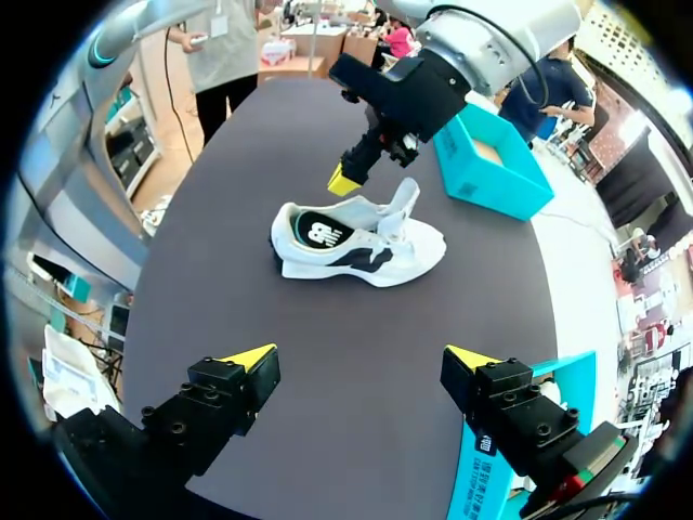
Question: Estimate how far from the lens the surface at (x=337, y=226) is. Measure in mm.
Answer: 335 millimeters

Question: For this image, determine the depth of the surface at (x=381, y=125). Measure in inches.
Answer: 7.1 inches

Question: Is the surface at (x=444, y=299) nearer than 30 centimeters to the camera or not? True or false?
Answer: False

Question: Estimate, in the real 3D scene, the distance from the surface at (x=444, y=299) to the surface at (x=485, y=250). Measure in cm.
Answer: 17.7 centimeters

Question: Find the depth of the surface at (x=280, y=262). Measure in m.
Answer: 0.367 meters

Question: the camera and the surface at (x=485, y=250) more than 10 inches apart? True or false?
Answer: True

